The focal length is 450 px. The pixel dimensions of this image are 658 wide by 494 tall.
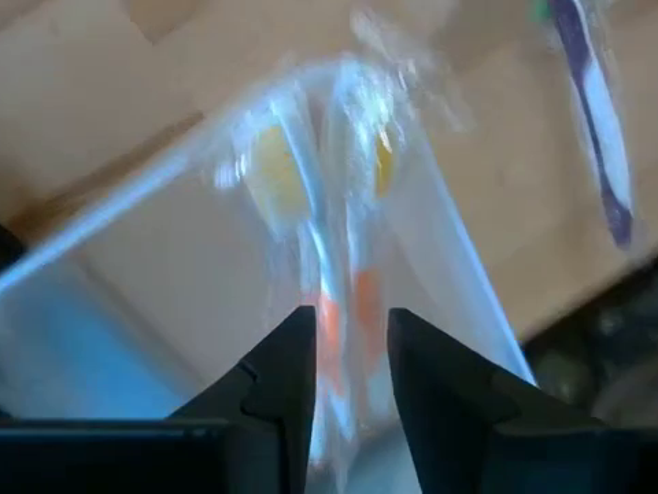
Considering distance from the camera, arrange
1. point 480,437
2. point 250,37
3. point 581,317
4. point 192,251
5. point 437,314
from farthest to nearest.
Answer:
point 581,317 → point 437,314 → point 192,251 → point 250,37 → point 480,437

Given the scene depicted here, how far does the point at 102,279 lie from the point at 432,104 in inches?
5.88

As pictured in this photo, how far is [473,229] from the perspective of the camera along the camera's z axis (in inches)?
8.30

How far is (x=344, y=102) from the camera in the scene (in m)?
0.169

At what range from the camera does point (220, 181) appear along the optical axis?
170 millimetres

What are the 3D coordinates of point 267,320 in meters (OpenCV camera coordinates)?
(-0.028, 0.033, 0.199)

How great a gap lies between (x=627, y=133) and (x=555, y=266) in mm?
70

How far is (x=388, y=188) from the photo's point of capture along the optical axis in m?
0.187

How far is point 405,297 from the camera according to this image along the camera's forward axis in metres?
0.205

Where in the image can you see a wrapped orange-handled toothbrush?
(339, 261)

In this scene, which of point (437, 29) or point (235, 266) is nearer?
point (437, 29)

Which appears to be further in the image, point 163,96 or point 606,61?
point 606,61

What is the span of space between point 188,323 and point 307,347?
12.3 centimetres

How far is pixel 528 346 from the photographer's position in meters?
0.256

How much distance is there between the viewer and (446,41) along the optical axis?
0.557 feet

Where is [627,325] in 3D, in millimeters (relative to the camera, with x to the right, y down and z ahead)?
(177, 47, 270)

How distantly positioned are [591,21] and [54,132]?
0.683ft

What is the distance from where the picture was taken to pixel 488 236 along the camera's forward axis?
0.215m
